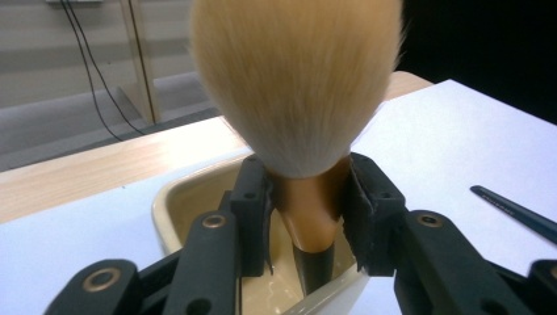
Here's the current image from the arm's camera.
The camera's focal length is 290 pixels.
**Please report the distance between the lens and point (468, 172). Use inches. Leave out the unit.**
13.3

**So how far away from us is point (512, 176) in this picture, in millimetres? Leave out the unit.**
342

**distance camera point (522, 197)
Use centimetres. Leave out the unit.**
31.4

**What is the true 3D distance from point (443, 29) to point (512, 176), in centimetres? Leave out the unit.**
87.9

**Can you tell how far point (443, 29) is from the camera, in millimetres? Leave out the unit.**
1011

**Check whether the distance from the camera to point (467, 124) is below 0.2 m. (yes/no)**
No.

